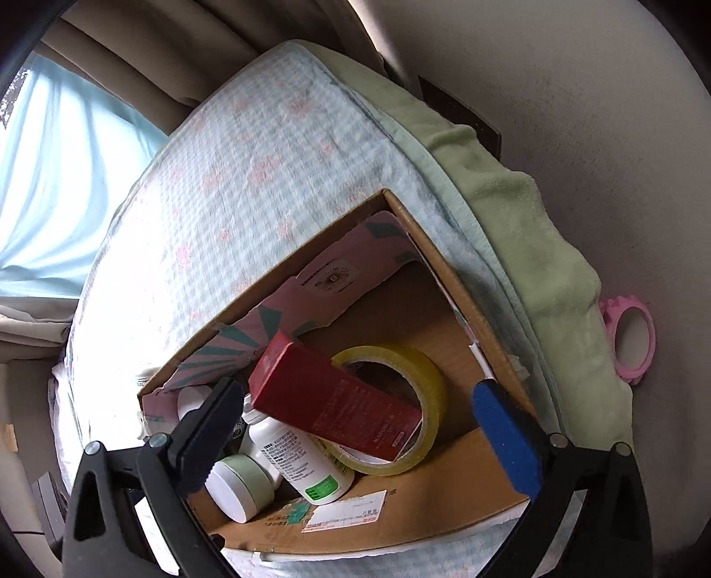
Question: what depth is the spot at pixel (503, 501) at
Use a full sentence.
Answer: The estimated depth of the spot at pixel (503, 501) from the camera is 8.8 centimetres.

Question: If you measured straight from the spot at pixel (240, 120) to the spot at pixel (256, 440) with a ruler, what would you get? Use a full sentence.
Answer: A string stretched from the spot at pixel (240, 120) to the spot at pixel (256, 440) would measure 45.0 centimetres.

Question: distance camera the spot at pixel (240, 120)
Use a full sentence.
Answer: The spot at pixel (240, 120) is at a depth of 34.1 centimetres.

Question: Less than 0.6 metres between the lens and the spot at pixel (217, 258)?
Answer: yes

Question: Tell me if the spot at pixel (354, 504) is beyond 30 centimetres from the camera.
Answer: no

